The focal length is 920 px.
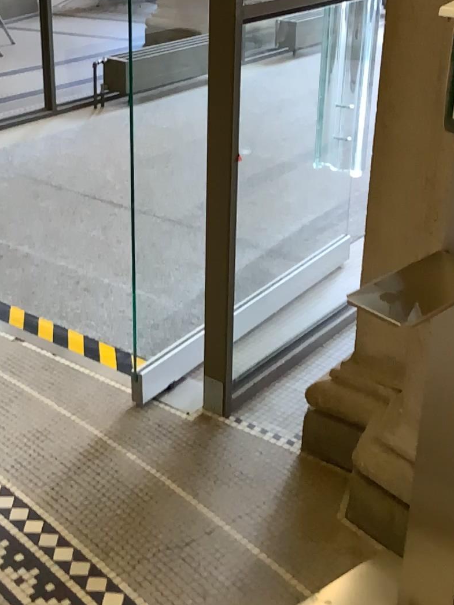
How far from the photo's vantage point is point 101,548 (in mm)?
2181

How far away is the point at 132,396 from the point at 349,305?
0.99 meters

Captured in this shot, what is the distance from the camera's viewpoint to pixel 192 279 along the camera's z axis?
3.44 m

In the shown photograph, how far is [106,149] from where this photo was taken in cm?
479

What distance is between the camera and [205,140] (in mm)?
2362

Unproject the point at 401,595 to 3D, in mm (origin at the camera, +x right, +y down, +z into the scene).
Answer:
(370, 624, 2040)

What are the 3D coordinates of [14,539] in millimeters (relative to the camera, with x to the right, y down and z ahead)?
(-496, 552, 2190)

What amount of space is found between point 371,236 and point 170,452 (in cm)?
80

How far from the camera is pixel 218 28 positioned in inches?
86.4

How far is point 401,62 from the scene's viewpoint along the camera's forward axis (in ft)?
6.70

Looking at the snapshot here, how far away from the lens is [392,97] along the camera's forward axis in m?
2.11

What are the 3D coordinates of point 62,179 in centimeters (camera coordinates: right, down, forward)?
(-79, -59, 442)

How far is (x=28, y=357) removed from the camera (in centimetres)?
295

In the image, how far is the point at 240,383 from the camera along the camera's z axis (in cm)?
282

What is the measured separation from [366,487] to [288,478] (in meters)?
0.22

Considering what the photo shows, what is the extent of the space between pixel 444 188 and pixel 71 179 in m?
2.80
